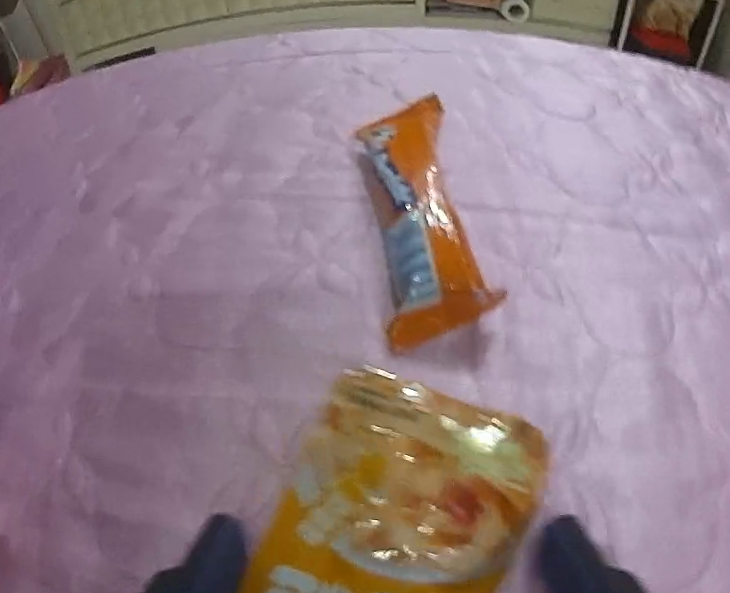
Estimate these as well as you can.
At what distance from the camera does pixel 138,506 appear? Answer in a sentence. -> It's about 11.8 centimetres away.
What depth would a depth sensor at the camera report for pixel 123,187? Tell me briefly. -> Estimated at 21.2 centimetres.
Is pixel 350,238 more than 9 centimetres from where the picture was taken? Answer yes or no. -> Yes
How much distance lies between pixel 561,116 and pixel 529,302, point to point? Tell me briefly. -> 13.5 centimetres
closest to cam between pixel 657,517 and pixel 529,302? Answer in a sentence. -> Pretty sure it's pixel 657,517.
